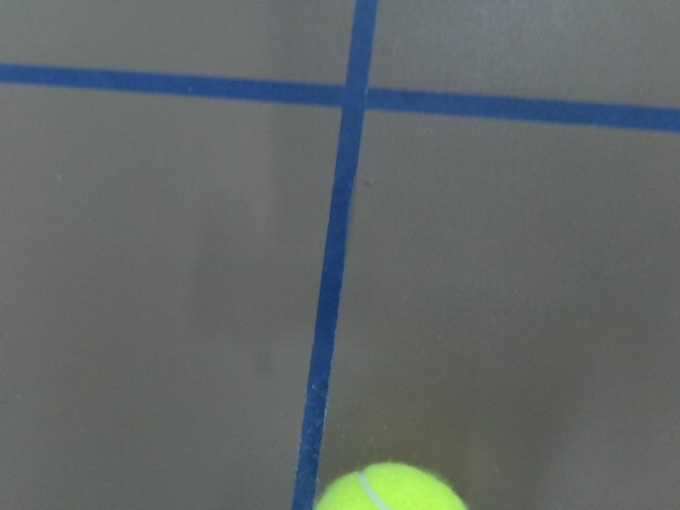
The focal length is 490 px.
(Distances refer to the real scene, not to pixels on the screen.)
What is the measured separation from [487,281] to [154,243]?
15.4cm

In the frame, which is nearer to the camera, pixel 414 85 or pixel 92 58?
pixel 414 85

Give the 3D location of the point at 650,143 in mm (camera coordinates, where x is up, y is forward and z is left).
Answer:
(45, 202, -128)

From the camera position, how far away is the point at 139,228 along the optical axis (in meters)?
0.234

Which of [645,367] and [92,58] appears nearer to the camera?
[645,367]

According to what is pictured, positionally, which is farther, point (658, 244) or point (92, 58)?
point (92, 58)

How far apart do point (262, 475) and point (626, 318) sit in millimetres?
175

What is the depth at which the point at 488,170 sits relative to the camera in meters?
0.211

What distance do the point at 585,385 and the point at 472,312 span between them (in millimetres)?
56

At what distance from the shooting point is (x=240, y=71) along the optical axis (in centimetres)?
22.5

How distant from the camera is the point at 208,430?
23.1 centimetres

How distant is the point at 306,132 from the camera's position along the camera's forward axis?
22.1cm

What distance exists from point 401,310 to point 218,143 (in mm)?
113

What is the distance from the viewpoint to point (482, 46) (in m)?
0.210

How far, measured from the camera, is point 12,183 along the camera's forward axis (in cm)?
24.2

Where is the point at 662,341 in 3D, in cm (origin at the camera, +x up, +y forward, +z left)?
(-3.7, 20.3, -13.4)

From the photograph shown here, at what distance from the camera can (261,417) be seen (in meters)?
0.228

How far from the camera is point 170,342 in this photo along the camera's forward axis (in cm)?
23.3

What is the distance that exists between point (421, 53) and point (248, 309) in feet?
0.454

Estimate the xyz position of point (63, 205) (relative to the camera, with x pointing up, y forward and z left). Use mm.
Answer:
(23, 238, 135)

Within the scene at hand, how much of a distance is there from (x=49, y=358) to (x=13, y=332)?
0.023 m
